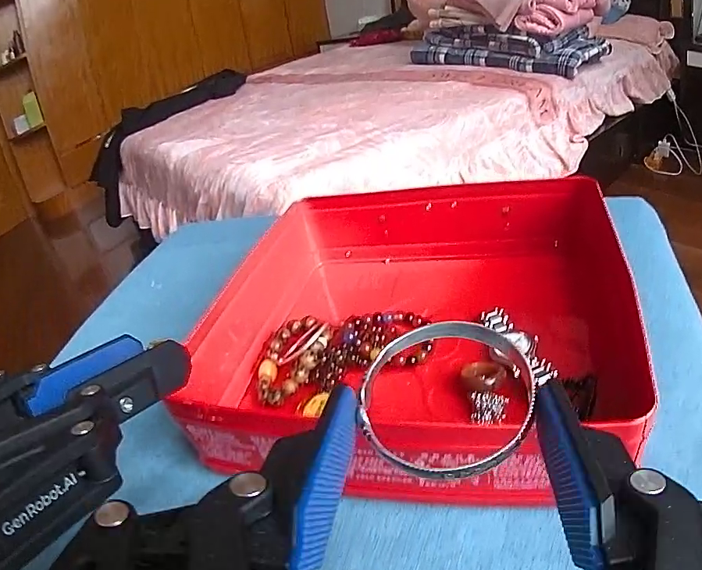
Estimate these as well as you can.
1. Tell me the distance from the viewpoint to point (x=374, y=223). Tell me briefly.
Point (x=374, y=223) is at a depth of 39.6 cm.
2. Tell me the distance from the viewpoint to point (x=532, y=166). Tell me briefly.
Point (x=532, y=166) is at a depth of 104.9 cm.
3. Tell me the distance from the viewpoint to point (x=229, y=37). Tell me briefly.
Point (x=229, y=37) is at a depth of 304.7 cm.
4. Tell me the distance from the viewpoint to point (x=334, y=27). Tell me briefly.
Point (x=334, y=27) is at a depth of 344.4 cm.
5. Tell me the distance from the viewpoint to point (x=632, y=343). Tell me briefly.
Point (x=632, y=343) is at a depth of 19.8 cm.
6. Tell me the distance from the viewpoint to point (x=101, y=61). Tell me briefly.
Point (x=101, y=61) is at a depth of 254.7 cm.
